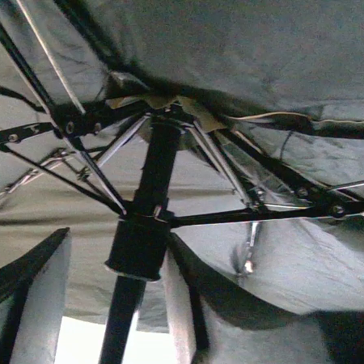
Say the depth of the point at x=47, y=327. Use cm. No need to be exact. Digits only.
10
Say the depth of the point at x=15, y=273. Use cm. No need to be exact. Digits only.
9
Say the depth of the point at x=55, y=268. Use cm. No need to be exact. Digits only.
11
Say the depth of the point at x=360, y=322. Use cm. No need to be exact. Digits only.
4
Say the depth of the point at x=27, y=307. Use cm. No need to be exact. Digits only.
8
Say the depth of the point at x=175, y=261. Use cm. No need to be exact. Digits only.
11
